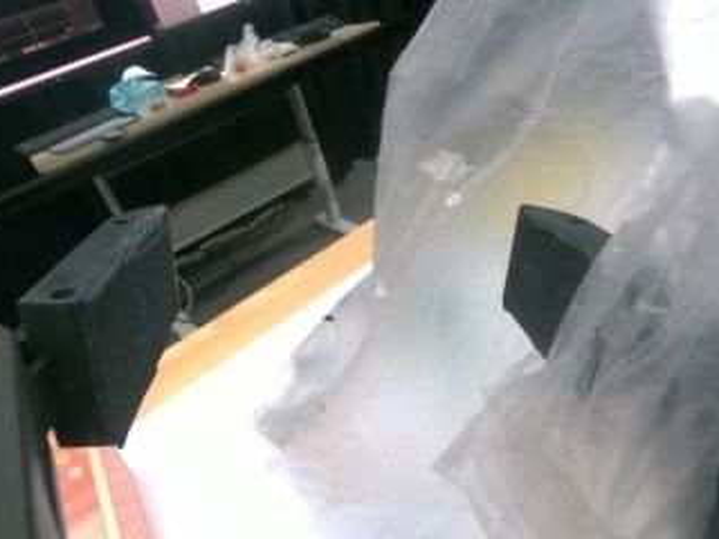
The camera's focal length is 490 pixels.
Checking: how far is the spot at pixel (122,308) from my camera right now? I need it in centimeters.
approximately 8.0 cm
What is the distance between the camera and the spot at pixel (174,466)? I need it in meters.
approximately 0.332 m
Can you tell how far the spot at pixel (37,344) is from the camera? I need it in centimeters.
approximately 6.8 cm
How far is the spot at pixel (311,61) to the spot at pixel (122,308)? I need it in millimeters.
approximately 1237 mm
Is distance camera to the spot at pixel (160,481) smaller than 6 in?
no
